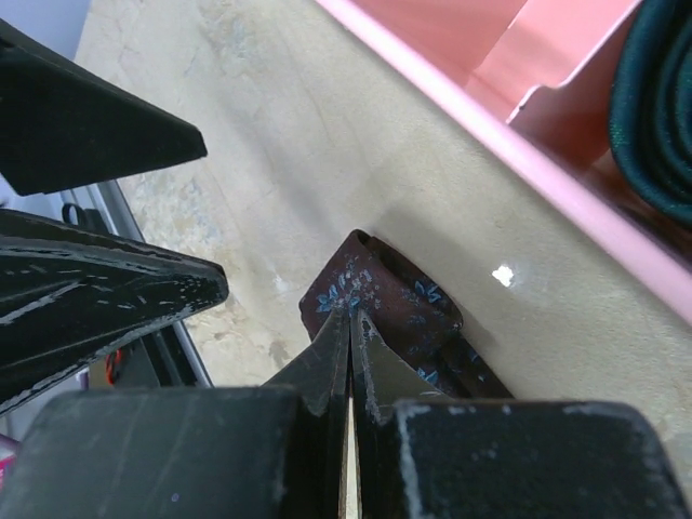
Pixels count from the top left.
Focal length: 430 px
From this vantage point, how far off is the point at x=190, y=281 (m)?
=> That's 0.115 m.
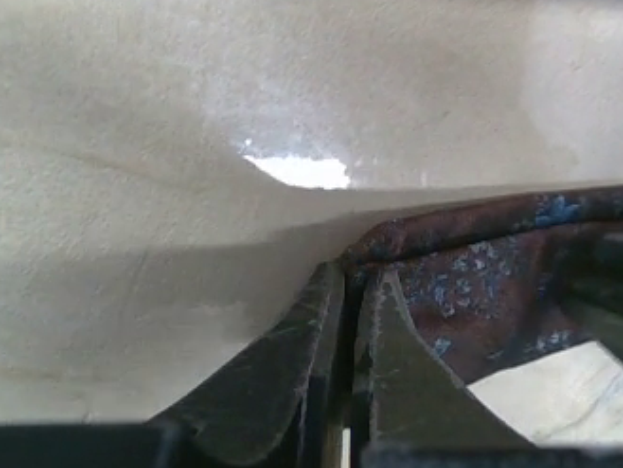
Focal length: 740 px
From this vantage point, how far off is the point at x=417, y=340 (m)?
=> That's 0.103 m.
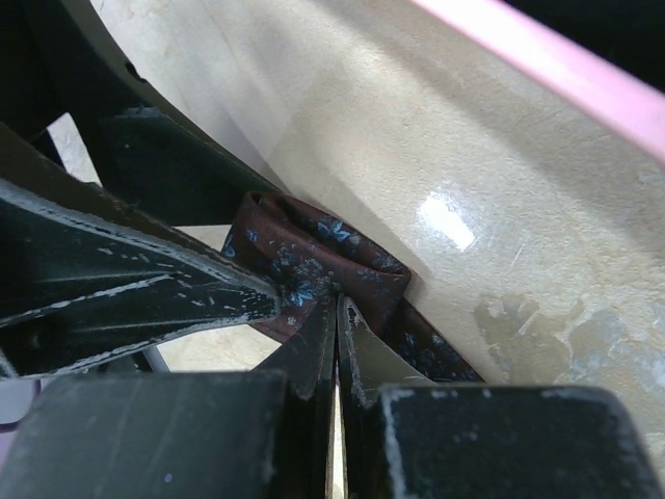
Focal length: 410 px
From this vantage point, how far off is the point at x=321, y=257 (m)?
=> That's 0.146 m.
